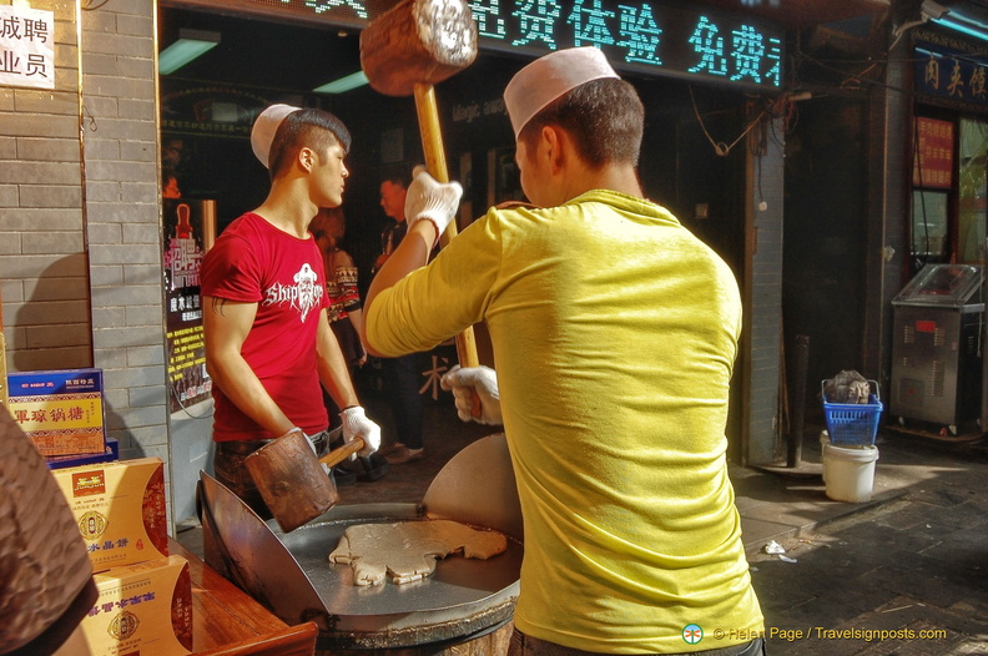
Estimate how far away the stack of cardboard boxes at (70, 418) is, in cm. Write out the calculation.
Opposite edges: (7, 405), (104, 405)
Actual span ≈ 25.5 cm
Span in the image = 104 - 7 = 97 px
Focal length ≈ 810 px
Distance = focal length * actual span / span in the image = 810 * 25.5 / 97 = 212.9 cm
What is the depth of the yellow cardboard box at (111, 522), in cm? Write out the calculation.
Opposite edges: (56, 480), (163, 462)
Actual span ≈ 26.1 cm
Span in the image = sqrt((163 - 56)^2 + (480 - 462)^2) = 109 px
Distance = focal length * actual span / span in the image = 810 * 26.1 / 109 = 194.0 cm
